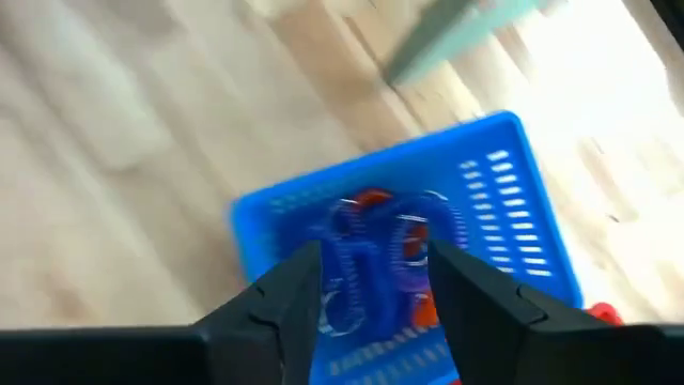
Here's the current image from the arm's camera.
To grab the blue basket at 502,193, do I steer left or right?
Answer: right
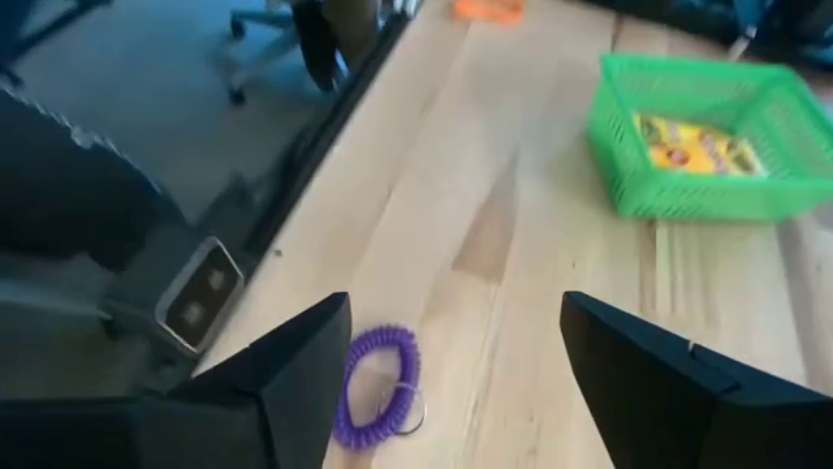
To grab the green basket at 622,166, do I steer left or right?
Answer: right
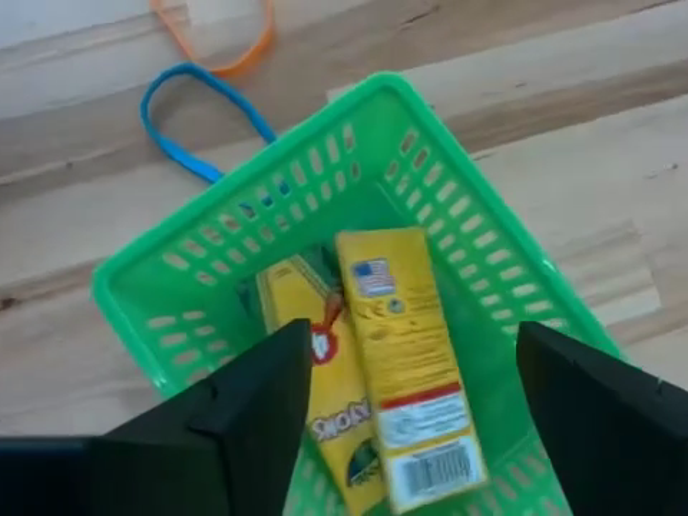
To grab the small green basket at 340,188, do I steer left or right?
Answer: left
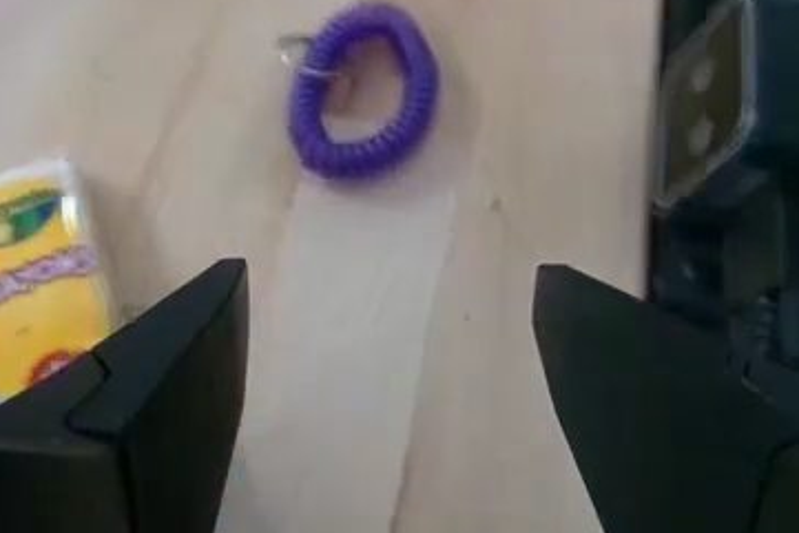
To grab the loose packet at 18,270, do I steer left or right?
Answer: left
